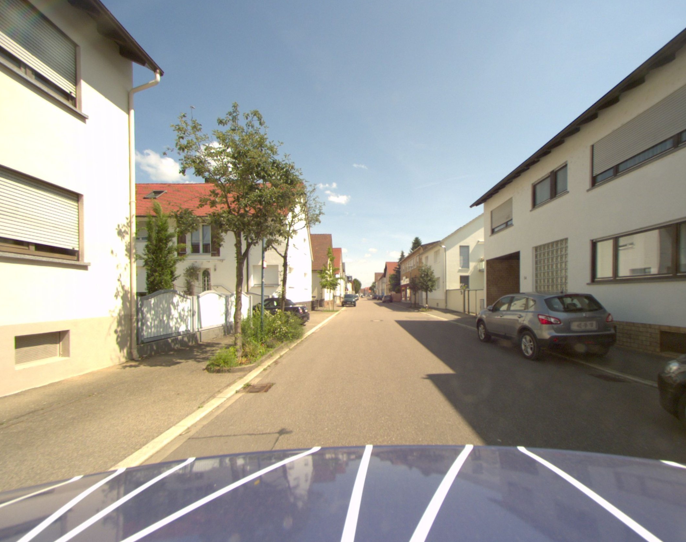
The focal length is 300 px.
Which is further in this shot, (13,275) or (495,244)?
(495,244)

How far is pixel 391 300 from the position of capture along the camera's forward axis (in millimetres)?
55247

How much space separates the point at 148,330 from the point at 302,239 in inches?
647

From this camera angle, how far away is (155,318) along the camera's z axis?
7.78 metres

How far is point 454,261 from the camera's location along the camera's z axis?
26980mm

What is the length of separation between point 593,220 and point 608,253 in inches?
42.4

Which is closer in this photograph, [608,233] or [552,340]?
[552,340]

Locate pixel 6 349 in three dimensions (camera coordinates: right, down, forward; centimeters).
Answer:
(-481, 116, 468)

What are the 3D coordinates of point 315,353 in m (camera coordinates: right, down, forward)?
(-0.75, 2.42, 8.50)

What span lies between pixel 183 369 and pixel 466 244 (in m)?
25.8

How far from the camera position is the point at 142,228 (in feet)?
29.6

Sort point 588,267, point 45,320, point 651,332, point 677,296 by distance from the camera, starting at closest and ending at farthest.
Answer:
point 45,320
point 677,296
point 651,332
point 588,267

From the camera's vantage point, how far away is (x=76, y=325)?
5.74 meters

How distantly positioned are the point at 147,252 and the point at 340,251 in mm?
44182

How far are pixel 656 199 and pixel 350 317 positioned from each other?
54.5ft

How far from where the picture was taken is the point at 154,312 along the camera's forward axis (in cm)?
781

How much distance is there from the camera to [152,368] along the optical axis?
270 inches

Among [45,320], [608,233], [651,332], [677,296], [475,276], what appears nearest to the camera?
[45,320]

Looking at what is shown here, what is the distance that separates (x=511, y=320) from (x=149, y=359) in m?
9.04

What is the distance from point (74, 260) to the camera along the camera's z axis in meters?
5.87

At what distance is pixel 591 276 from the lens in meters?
8.06

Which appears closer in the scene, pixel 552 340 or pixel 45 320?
pixel 45 320

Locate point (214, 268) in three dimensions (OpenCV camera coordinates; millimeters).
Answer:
(-7617, -85, 18905)
